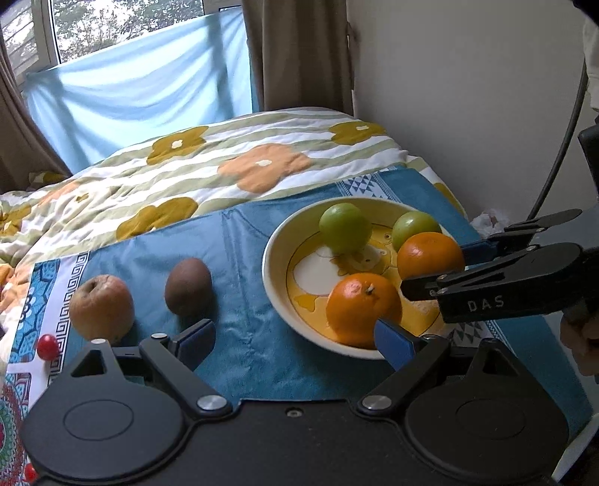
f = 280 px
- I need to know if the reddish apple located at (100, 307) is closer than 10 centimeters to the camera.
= no
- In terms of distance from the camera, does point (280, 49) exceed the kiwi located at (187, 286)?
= yes
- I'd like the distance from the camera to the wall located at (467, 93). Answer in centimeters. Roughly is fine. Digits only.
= 63
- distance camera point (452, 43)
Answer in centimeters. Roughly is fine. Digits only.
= 58
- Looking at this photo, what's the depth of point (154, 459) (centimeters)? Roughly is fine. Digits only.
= 4
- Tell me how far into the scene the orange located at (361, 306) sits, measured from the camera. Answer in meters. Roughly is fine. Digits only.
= 0.19
